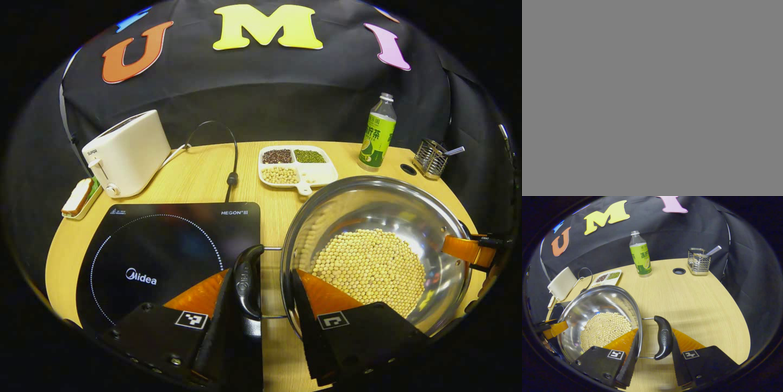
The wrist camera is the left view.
depth order the induction cooktop @ (160,255) vs the steel pot @ (383,206) - farther = the steel pot
range to the spot at (233,115) = 0.49 m
the induction cooktop @ (160,255) ↔ the steel pot @ (383,206) distance = 0.30 m
depth reading for the spot at (232,164) = 0.37 m
depth of the spot at (169,117) = 0.46 m
estimated 3D distance, the spot at (169,117) to the spot at (232,164) = 0.34 m
